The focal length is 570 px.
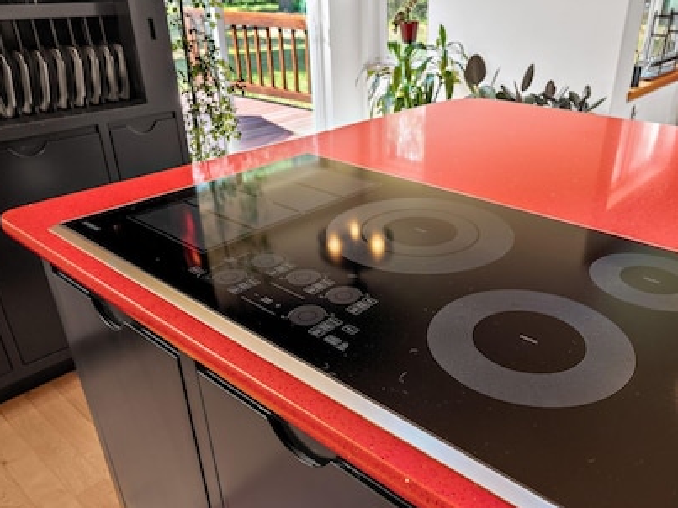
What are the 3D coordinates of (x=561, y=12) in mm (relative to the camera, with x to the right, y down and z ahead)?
(1272, -1376, 3172)

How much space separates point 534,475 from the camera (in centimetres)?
44

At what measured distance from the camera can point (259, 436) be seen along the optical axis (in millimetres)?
724

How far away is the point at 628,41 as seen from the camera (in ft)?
10.1

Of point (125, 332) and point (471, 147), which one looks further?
point (471, 147)

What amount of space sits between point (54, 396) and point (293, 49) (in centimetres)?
371

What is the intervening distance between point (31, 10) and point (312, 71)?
2.17 metres

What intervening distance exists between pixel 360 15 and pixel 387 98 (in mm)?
765

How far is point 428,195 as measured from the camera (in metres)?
1.07

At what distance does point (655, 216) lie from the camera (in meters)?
0.94

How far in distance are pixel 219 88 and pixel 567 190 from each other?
2136mm

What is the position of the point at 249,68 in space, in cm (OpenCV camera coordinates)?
(-80, -171, 540)

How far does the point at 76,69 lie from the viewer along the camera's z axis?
2.04 meters

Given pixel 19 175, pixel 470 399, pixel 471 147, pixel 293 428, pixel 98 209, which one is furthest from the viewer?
pixel 19 175

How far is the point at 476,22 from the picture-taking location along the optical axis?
3539mm

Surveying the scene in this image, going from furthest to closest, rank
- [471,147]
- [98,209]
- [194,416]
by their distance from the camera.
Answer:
1. [471,147]
2. [98,209]
3. [194,416]

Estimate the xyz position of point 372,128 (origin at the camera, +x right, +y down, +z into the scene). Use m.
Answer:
(0.10, -0.34, 1.54)

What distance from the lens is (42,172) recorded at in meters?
1.93

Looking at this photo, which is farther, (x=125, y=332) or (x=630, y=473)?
(x=125, y=332)

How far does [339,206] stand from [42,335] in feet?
4.94

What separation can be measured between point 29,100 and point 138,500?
1.39 meters

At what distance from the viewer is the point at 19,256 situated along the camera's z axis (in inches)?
76.8

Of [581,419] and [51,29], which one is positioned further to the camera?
[51,29]
